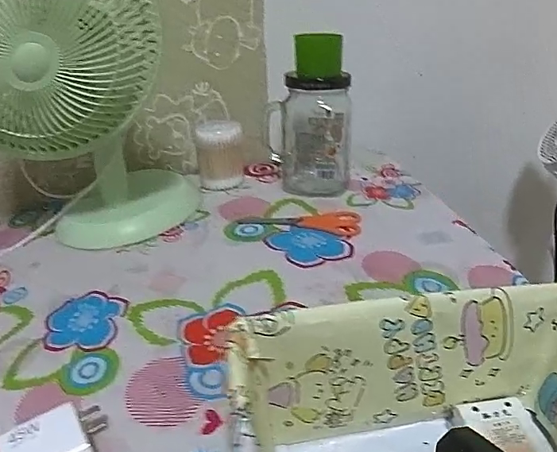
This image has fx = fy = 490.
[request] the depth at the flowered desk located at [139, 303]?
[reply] Approximately 400 mm.
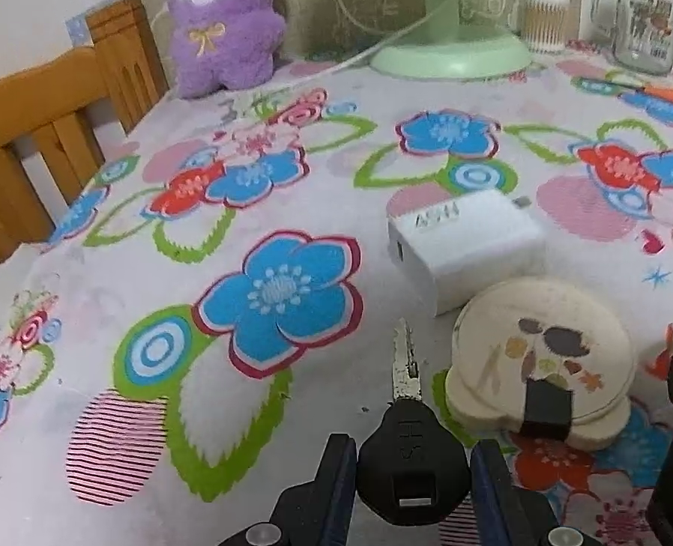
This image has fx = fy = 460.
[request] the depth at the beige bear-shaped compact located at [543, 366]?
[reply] Approximately 153 mm.
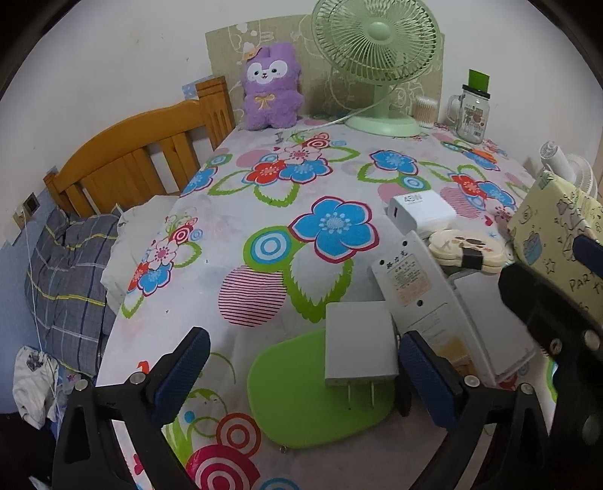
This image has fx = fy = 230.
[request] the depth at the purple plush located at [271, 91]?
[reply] Approximately 378 mm.
